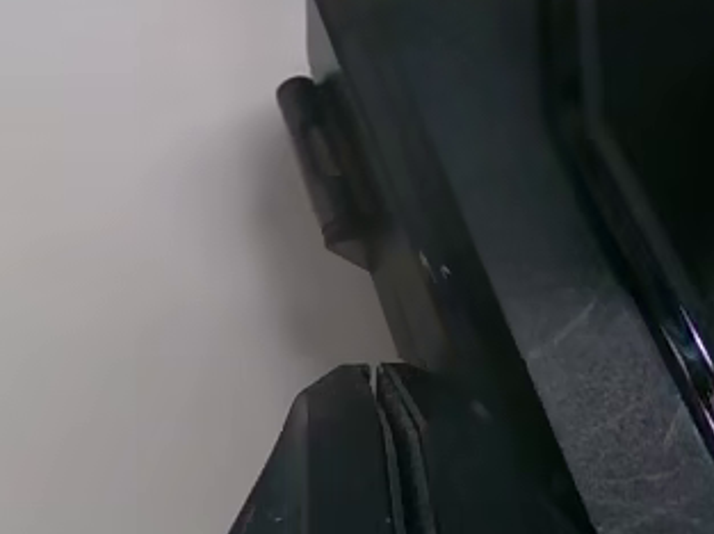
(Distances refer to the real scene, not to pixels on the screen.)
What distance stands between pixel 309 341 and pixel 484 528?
5.5cm

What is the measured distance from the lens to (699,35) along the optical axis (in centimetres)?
10.9

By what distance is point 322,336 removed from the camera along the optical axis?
123 millimetres

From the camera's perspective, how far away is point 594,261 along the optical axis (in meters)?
0.092

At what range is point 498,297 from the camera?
0.090 metres

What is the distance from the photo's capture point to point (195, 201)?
0.438 ft

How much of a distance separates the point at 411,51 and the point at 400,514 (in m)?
0.059

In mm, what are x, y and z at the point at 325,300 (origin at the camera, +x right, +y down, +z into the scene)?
(-5, 5, 126)

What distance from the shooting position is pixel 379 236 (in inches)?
4.28

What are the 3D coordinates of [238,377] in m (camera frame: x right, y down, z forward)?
(-0.016, 0.015, 0.119)

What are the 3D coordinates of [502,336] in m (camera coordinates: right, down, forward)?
(0.014, 0.007, 0.088)

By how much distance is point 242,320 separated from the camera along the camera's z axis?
124 millimetres

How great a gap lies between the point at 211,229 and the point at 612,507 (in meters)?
0.073

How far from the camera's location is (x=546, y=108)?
10.3 centimetres

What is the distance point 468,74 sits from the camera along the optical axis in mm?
106

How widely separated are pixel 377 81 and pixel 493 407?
4.2cm
